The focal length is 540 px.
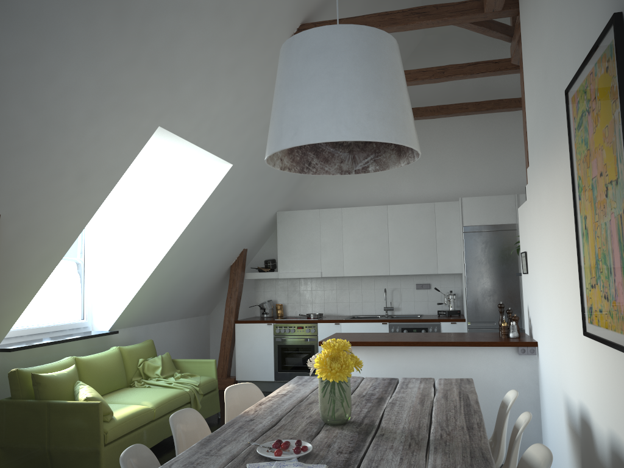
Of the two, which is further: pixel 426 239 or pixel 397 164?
pixel 426 239

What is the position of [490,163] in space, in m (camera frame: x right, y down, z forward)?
(2.37, -0.94, 7.18)

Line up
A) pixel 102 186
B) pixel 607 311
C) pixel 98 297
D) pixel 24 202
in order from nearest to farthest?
1. pixel 607 311
2. pixel 24 202
3. pixel 102 186
4. pixel 98 297

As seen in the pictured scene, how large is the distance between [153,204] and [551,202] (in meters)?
3.85

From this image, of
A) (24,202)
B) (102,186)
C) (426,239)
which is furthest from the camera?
(426,239)

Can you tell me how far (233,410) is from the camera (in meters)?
3.15

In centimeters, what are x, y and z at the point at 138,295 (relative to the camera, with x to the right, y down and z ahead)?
(-180, 63, 560)

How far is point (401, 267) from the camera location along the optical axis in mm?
6896

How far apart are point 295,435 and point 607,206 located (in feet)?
5.01

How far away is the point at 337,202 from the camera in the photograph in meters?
7.64

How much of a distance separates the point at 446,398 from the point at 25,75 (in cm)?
276

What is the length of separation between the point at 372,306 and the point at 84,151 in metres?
4.76

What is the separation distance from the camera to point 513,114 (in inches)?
282

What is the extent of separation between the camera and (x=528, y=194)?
416 cm

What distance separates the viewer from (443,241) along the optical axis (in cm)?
680

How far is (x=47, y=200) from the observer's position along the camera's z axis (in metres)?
3.56

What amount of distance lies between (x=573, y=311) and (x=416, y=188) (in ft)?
15.3

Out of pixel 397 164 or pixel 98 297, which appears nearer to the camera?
pixel 397 164

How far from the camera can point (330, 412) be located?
234 cm

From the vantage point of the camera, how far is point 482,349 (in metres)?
4.16

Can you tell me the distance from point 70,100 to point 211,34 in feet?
3.74

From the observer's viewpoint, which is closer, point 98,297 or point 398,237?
point 98,297

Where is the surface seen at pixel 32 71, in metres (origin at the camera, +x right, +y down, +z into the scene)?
(-1.46, -0.85, 2.83)
